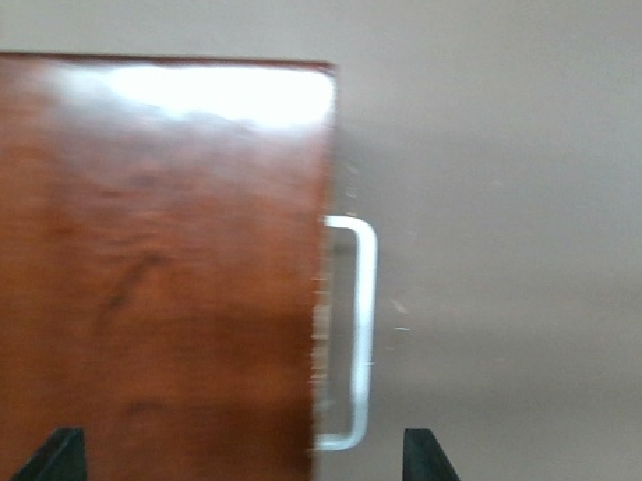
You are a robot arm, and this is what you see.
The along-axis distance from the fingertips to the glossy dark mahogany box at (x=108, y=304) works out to 0.16 meters.
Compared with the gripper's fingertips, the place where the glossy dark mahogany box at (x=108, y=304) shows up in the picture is higher.
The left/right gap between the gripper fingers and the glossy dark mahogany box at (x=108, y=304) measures 0.09 meters left.
